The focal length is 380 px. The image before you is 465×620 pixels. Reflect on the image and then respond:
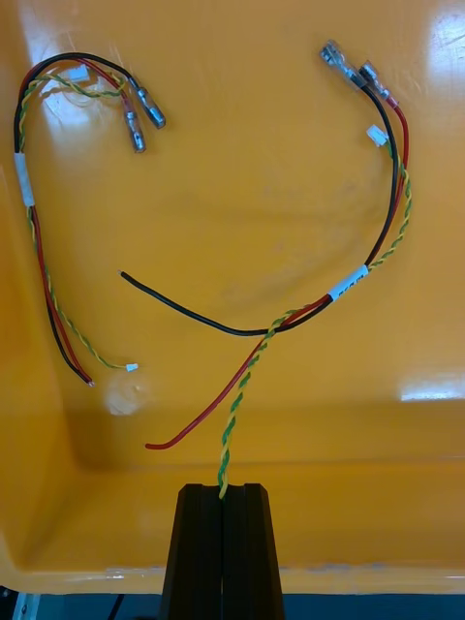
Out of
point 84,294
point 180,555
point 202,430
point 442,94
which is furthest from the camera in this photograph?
point 202,430

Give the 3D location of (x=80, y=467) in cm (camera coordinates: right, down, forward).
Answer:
(-8.8, 9.7, 23.4)

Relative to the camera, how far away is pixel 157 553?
0.186m

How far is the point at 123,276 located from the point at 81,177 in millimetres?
50

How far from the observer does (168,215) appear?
0.602 feet

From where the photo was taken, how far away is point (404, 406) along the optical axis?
0.697ft

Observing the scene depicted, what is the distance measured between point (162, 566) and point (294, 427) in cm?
9.7

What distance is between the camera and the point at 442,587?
16.9 centimetres

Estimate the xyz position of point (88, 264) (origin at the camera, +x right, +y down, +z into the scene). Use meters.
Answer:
(-0.069, -0.023, 0.194)

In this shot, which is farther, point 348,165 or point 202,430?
point 202,430

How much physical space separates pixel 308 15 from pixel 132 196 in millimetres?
106

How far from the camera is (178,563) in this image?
83 mm

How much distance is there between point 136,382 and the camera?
0.709ft

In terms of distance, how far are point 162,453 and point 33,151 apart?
17.8 cm

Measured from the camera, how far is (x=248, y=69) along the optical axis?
6.34 inches

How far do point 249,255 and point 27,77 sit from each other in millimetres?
125

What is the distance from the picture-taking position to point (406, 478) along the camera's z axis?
0.214 m

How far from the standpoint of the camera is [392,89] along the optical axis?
16.1cm

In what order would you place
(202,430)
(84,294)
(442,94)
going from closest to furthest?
(442,94)
(84,294)
(202,430)

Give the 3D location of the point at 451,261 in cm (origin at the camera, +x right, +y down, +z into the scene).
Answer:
(11.1, -2.4, 18.5)

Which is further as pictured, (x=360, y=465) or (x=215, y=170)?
(x=360, y=465)

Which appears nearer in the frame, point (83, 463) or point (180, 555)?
point (180, 555)

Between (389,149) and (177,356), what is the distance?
14.5 centimetres
